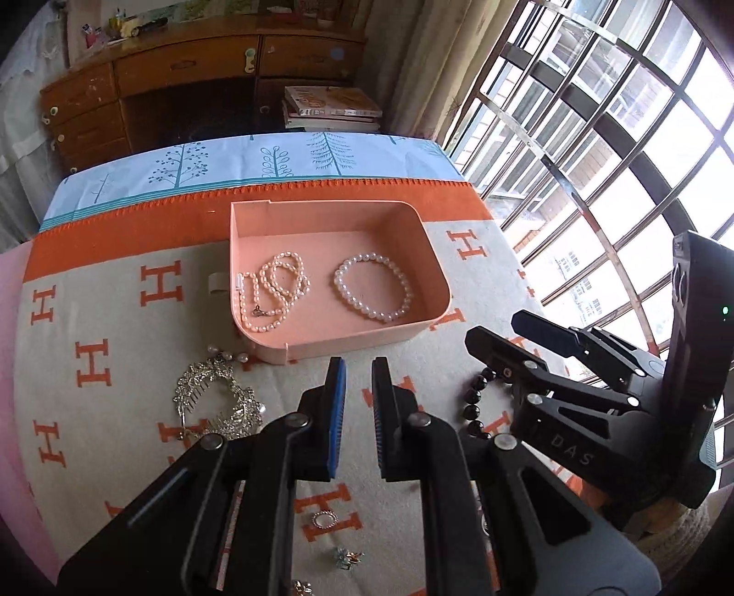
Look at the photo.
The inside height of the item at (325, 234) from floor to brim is 4 centimeters.
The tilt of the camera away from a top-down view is 32 degrees.
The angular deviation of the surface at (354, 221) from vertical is 2 degrees.
